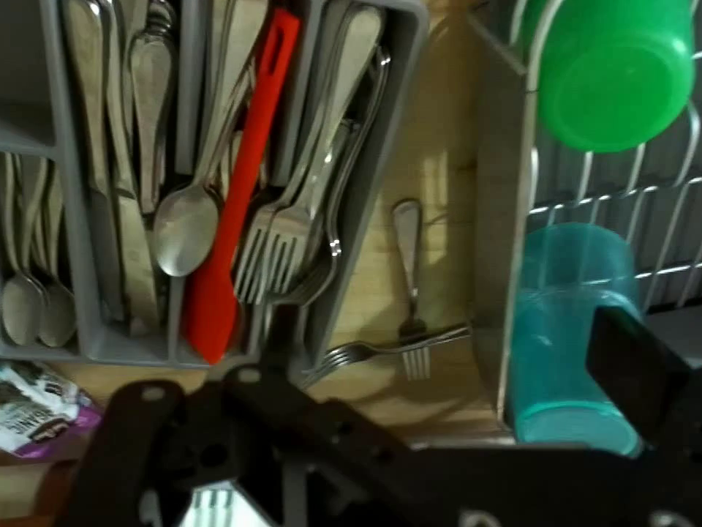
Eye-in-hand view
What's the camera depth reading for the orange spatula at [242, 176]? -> 34.6 cm
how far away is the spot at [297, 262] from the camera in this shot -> 39.6 cm
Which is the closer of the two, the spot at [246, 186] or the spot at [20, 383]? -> the spot at [246, 186]
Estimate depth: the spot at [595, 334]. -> 15.7 cm
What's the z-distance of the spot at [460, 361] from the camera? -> 54.2 cm
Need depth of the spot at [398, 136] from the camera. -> 37.1 cm
